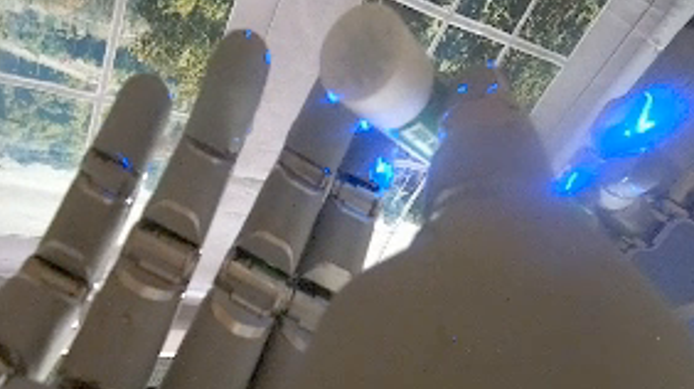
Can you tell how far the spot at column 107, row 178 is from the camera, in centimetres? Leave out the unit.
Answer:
11.2
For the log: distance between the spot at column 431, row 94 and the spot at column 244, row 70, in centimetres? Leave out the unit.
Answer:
4.2
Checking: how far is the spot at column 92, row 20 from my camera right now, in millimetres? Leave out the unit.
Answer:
546
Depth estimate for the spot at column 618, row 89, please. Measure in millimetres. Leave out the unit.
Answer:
970
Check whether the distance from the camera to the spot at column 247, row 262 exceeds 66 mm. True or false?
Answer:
true
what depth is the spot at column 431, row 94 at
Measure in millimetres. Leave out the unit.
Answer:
130
